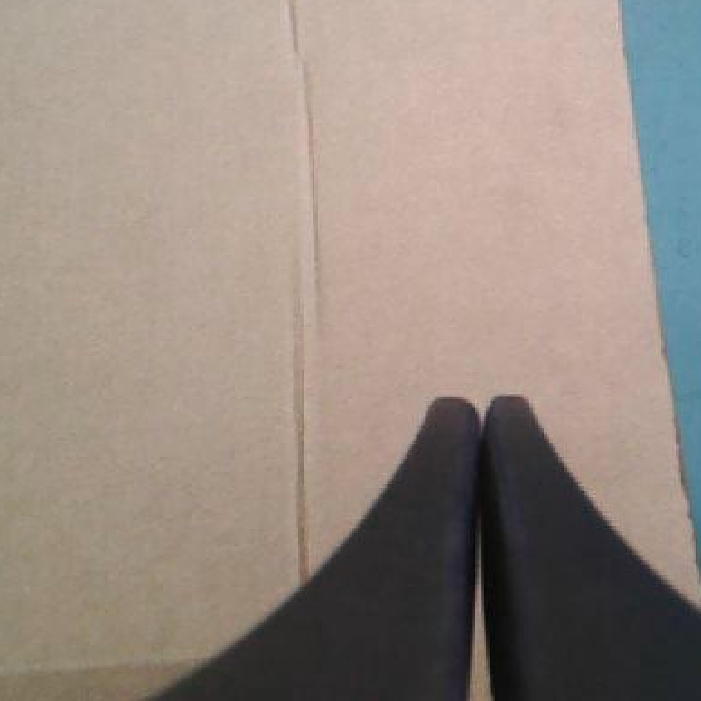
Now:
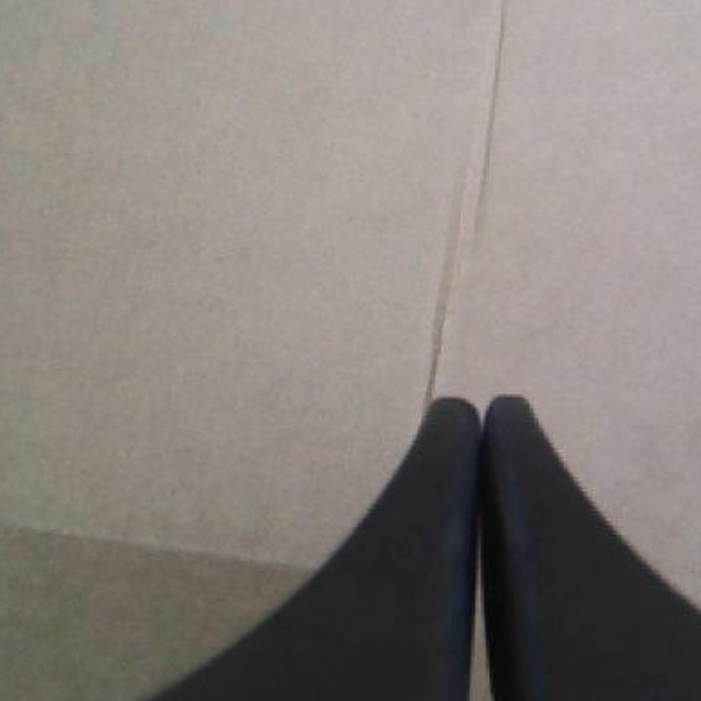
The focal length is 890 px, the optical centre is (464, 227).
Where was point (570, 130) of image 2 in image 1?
[386, 205]
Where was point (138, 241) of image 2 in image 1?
[5, 389]
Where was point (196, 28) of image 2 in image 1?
[24, 175]
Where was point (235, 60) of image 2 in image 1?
[67, 199]
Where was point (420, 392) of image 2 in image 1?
[292, 475]
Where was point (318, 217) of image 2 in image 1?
[171, 332]
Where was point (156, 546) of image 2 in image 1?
[74, 669]
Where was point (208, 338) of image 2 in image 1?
[87, 467]
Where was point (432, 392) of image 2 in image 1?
[302, 472]
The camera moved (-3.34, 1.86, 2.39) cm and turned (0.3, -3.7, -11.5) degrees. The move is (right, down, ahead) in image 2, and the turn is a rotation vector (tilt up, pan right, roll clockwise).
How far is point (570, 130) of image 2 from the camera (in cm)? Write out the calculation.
In image 1: (386, 205)
Lens distortion: small
Without the rotation = (386, 205) rotated by (-0.3, 3.7, 11.5) degrees = (449, 200)
Shift in x = 449 - 570 = -121 px
Pixels from centre = 449 - 464 = -15 px
Depth = (focal length * move right - pixels from centre * move ahead) / shift = (890 * (-3.34) - (-15) * 2.39) / (-121) = (-2972.6 - (-35.85)) / (-121) = -2936.75 / (-121) = 24.3 cm
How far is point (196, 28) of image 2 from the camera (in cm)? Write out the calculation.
In image 1: (24, 175)
Lens distortion: small
Without the rotation = (24, 175) rotated by (-0.3, 3.7, 11.5) degrees = (111, 103)
Shift in x = 111 - 196 = -85 px
Pixels from centre = 111 - 464 = -353 px
Depth = (focal length * move right - pixels from centre * move ahead) / shift = (890 * (-3.34) - (-353) * 2.39) / (-85) = (-2972.6 - (-843.67)) / (-85) = -2128.93 / (-85) = 25.0 cm
